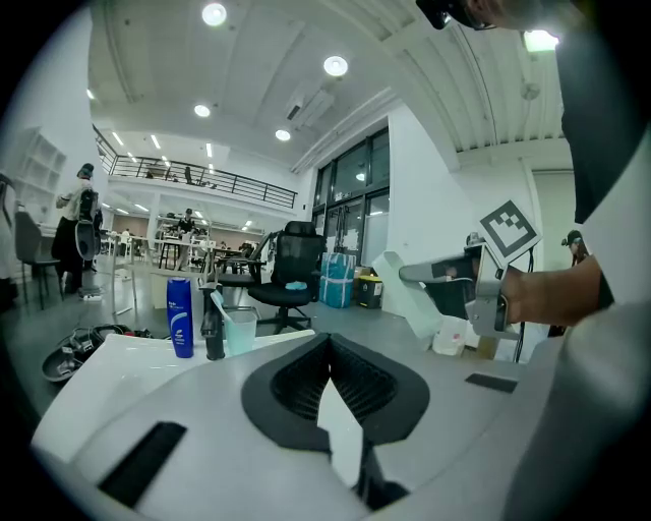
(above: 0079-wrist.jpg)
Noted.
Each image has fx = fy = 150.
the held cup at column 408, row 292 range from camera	0.20 metres
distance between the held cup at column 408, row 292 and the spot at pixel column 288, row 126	6.10 metres
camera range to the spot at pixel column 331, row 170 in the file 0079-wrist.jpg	4.94 metres
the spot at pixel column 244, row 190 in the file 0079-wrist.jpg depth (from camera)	4.82 metres
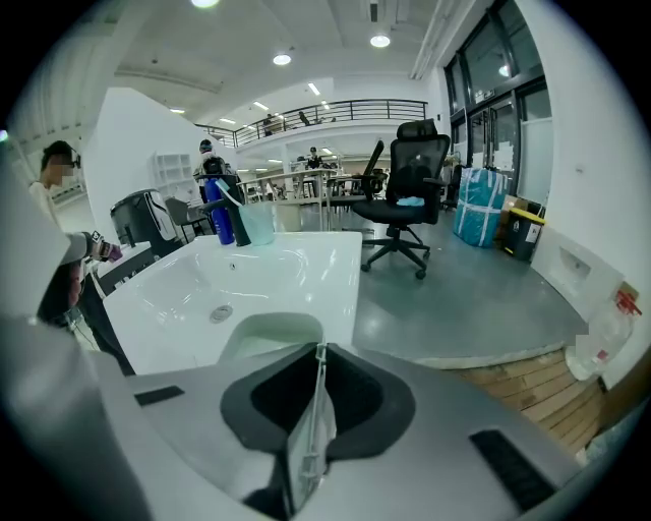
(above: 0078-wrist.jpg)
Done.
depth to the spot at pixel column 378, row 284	0.97 metres
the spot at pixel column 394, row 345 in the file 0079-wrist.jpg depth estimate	1.34 metres
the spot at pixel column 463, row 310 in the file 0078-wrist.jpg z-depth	0.70 metres
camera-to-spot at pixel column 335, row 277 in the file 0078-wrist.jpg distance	0.21 metres
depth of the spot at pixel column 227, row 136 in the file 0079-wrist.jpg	3.92 metres
